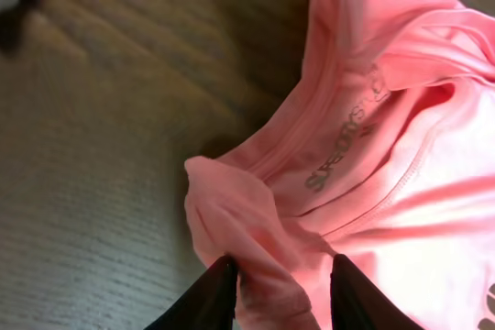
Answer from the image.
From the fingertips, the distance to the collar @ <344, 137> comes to 0.084 m.
